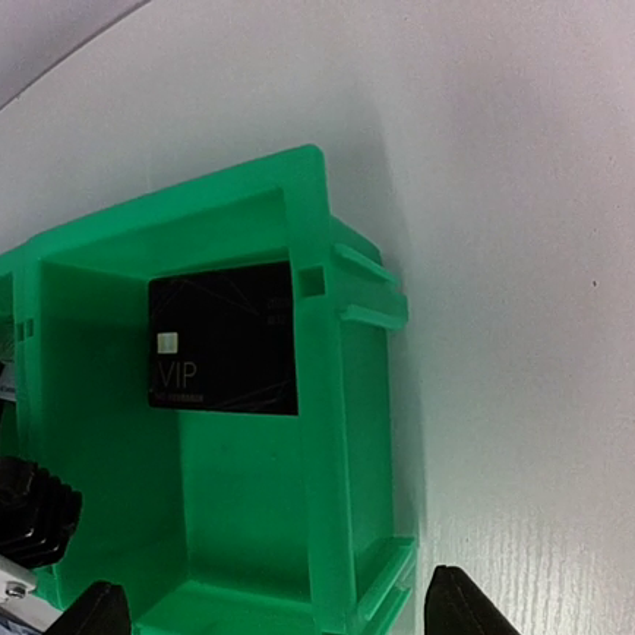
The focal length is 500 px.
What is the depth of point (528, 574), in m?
0.154
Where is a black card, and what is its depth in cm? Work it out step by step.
Pixel: (221, 340)
Edges: (223, 269), (223, 410)
Span in pixels = 410 - 269 = 141 px
Real span ≈ 5.4 cm
Distance from the camera = focal length × real span / span in pixels = 500 × 5.4 / 141 = 19.1 cm
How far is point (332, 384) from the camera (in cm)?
11.8
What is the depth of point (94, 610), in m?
0.078
